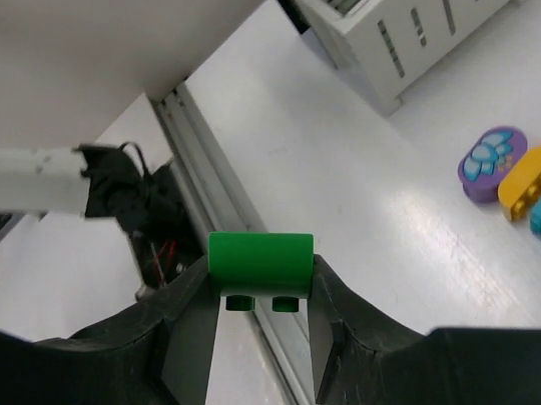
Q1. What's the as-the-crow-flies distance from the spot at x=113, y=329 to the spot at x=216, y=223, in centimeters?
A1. 44

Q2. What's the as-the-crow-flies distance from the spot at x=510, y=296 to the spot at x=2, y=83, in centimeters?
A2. 72

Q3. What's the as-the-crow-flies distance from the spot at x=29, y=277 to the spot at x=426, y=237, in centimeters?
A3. 68

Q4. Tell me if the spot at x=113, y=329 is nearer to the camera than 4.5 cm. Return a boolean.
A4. false

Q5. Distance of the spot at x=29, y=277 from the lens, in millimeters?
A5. 706

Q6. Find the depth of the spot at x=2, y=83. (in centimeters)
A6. 61

